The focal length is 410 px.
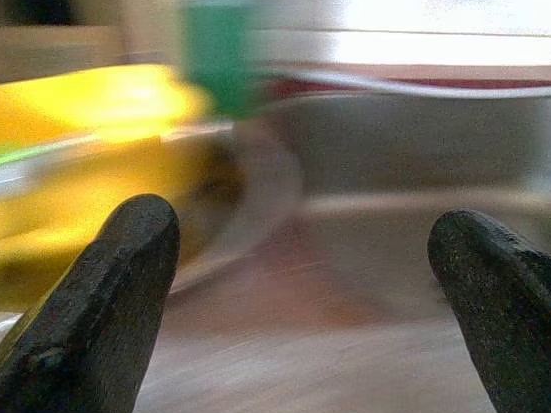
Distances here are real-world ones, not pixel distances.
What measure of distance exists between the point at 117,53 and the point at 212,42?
68 mm

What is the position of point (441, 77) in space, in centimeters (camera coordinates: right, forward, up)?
(18.9, 45.4, 14.6)

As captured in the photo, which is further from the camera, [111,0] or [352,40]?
[352,40]

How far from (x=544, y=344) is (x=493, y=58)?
0.535m

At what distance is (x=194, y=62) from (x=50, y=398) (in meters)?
0.269

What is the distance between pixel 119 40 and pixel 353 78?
0.230 metres

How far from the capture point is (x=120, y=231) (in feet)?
0.265

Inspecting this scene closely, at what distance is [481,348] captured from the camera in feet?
0.268

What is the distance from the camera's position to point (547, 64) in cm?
51.2

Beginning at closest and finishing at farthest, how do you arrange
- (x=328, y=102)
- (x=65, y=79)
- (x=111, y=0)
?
(x=65, y=79) → (x=111, y=0) → (x=328, y=102)

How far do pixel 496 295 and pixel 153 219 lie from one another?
7.1 cm

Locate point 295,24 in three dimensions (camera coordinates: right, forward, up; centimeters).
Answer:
(2.3, 45.2, 20.5)

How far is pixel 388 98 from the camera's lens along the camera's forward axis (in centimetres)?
42.1

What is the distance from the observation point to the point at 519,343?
0.070 meters

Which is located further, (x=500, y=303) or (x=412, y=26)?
(x=412, y=26)

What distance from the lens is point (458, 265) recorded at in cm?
9.1

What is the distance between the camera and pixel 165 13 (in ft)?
0.888

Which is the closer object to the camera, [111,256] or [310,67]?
[111,256]

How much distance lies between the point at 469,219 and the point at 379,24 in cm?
43.3

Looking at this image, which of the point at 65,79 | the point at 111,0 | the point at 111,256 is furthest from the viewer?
the point at 111,0

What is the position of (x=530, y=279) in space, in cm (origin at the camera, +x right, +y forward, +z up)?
(4.4, 7.0, -1.3)

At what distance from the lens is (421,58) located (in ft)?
1.606

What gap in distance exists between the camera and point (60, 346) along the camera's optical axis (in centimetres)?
5.7
